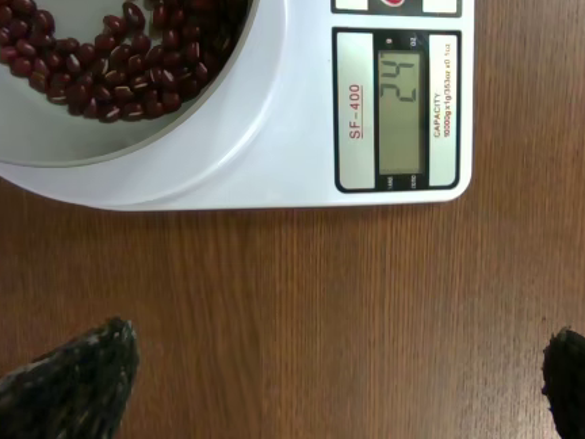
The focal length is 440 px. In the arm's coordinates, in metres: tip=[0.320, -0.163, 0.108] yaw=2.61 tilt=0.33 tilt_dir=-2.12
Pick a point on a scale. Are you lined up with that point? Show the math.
Scale: at (328, 126)
Going straight down, the gripper lands at: (346, 236)
Error right in the picture: about -0.008 m
Error up in the picture: about 0.052 m
Picture right, in the arm's axes = (cos(yaw), sin(yaw)) = (cos(2.61), sin(2.61)) = (-0.862, 0.507)
Picture up, in the arm's axes = (-sin(yaw), cos(yaw)) = (-0.507, -0.862)
Move = error right * picture right + error up * picture up = -0.008 * (-0.862, 0.507) + 0.052 * (-0.507, -0.862) = (-0.019, -0.049) m
Goal = tip + move = (0.320, -0.163) + (-0.019, -0.049) = (0.301, -0.212) m
Length of the move = sqrt((-0.019)^2 + (-0.049)^2) = 0.053 m
Lined up (within 0.02 m)? 0.053 >= 0.02, so no
